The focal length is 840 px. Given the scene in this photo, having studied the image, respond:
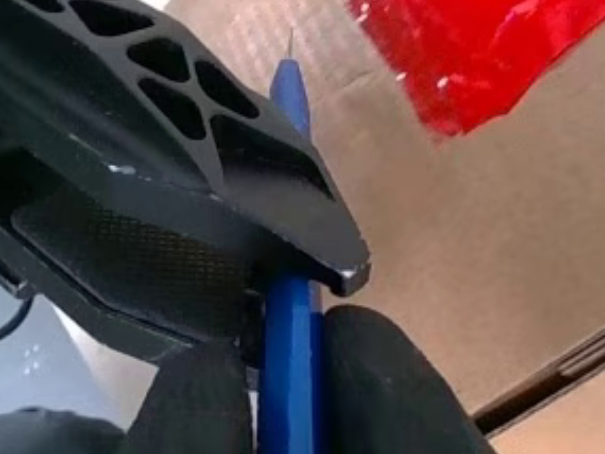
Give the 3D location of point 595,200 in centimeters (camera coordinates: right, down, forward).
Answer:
(4.1, -0.4, 12.1)

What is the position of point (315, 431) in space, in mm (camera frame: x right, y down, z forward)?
(1, 18, 74)

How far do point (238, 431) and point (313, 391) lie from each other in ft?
0.034

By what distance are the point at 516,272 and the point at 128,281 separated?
0.189 feet

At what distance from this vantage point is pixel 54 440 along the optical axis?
672 millimetres

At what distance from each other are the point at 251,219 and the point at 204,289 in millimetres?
19

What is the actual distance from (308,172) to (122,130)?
0.96 inches

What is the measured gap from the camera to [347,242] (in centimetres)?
9.9

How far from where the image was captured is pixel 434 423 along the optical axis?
0.226 feet

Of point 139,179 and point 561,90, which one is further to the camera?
point 561,90

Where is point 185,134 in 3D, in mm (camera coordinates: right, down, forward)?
(-14, -11, 99)

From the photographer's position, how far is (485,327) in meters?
0.131

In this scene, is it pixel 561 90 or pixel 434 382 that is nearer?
pixel 434 382

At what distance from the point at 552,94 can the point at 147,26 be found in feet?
0.198

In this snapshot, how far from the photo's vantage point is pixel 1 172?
0.122 metres

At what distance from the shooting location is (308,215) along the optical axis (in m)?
0.099

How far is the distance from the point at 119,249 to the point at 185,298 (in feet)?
0.046

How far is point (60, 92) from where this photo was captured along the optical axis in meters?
0.098

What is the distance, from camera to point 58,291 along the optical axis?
4.85 inches

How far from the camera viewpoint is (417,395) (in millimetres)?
72
